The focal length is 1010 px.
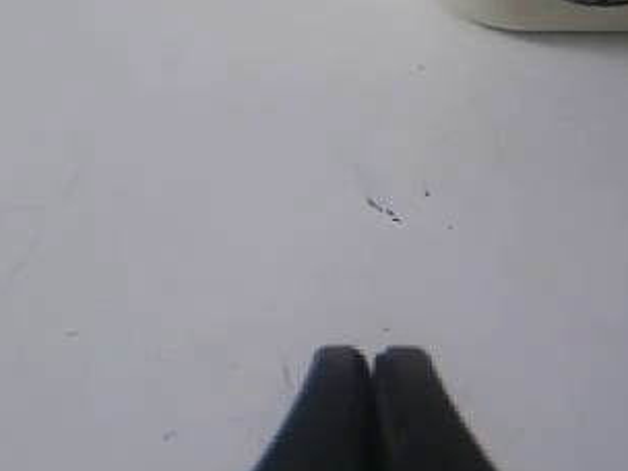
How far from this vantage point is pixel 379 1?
38.5 centimetres

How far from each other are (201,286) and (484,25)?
6.36 inches

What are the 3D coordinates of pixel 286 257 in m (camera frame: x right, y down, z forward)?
(-0.008, 0.006, 0.289)

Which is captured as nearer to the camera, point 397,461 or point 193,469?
point 397,461

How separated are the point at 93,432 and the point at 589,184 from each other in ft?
0.536

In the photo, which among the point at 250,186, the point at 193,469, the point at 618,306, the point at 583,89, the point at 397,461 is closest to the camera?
the point at 397,461

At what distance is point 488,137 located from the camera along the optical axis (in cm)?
32.8

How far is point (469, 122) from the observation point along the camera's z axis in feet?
1.091

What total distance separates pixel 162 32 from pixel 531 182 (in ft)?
0.483

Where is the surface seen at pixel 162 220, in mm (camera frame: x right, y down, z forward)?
(-44, -5, 299)

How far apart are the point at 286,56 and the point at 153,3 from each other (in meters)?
0.061

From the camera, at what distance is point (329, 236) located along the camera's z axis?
295 millimetres

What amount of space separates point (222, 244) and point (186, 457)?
69mm

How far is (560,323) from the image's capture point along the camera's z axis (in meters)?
0.272

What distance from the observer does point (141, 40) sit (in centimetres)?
36.4

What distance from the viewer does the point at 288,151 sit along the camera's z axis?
0.322m

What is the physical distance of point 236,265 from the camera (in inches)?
11.26

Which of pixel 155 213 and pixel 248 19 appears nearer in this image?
pixel 155 213

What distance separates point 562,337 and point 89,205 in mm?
141

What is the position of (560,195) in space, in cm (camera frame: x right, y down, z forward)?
(7.5, -1.2, 30.8)

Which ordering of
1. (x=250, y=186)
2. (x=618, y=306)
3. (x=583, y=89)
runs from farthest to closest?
1. (x=583, y=89)
2. (x=250, y=186)
3. (x=618, y=306)

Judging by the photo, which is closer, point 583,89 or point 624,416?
point 624,416

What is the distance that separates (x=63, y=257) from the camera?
0.945 ft
